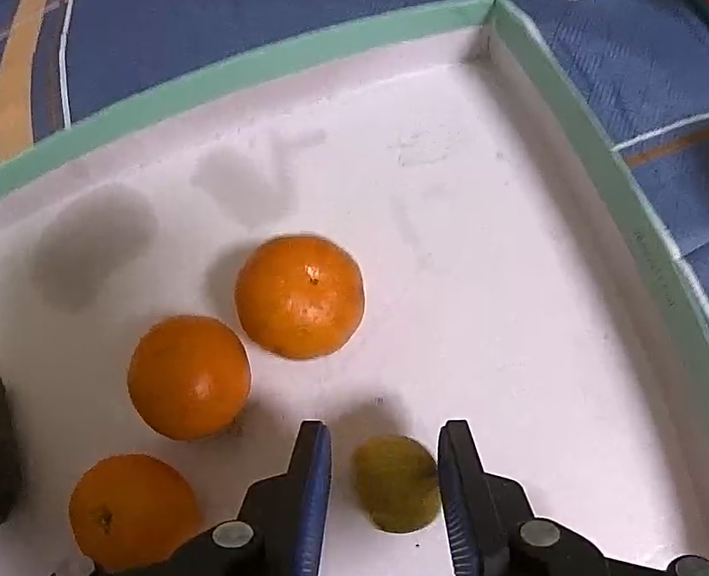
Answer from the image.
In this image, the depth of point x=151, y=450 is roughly 149 millimeters.
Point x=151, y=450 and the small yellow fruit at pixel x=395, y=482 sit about 81 millimeters from each other.
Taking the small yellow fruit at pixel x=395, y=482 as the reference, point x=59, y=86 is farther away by 93 millimeters.
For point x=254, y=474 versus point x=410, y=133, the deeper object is point x=410, y=133.
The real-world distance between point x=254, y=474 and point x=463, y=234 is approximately 98 millimeters.
